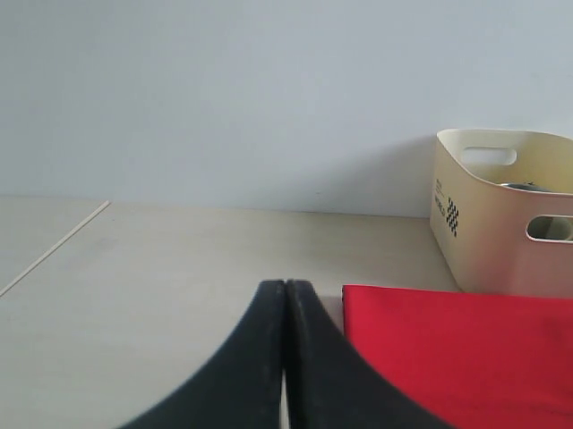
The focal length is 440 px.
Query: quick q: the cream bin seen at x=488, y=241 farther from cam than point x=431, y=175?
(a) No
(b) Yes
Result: a
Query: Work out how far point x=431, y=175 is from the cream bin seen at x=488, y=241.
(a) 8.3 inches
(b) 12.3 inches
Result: a
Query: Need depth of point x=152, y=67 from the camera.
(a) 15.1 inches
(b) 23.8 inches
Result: b
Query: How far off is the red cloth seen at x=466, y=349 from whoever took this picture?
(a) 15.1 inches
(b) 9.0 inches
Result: a
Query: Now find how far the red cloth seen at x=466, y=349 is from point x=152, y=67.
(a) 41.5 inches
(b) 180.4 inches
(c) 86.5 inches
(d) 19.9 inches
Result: d
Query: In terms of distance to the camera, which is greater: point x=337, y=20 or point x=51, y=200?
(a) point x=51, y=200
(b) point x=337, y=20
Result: a
